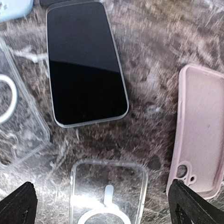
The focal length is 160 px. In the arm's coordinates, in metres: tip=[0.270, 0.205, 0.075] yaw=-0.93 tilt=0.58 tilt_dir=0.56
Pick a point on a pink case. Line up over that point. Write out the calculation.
Pink case: at (203, 130)
Spot straight below the gripper: (99, 172)
Error right in the picture ≈ 0.115 m
Error up in the picture ≈ 0.038 m
Picture right, in the arm's axes = (cos(yaw), sin(yaw)) = (cos(-0.93), sin(-0.93)) = (0.598, -0.802)
Picture up, in the arm's axes = (-sin(yaw), cos(yaw)) = (0.802, 0.598)
Move = error right × picture right + error up × picture up = 0.115 × (0.598, -0.802) + 0.038 × (0.802, 0.598) = (0.099, -0.070) m
Target = tip + move = (0.270, 0.205) + (0.099, -0.070) = (0.369, 0.135) m
Distance to move = √(0.099² + (-0.070)²) = 0.121 m
Already lined up (within 0.02 m)? 0.121 ≥ 0.02, so no
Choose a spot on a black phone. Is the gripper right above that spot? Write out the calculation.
Black phone: at (86, 64)
Spot straight below the gripper: (99, 172)
Error right in the picture ≈ -0.015 m
Error up in the picture ≈ 0.106 m
Picture right, in the arm's axes = (cos(yaw), sin(yaw)) = (cos(-0.93), sin(-0.93)) = (0.598, -0.802)
Picture up, in the arm's axes = (-sin(yaw), cos(yaw)) = (0.802, 0.598)
Move = error right × picture right + error up × picture up = -0.015 × (0.598, -0.802) + 0.106 × (0.802, 0.598) = (0.076, 0.075) m
Target = tip + move = (0.270, 0.205) + (0.076, 0.075) = (0.346, 0.280) m
Distance to move = √(0.076² + 0.075²) = 0.107 m
Lined up (within 0.02 m)? 0.107 ≥ 0.02, so no
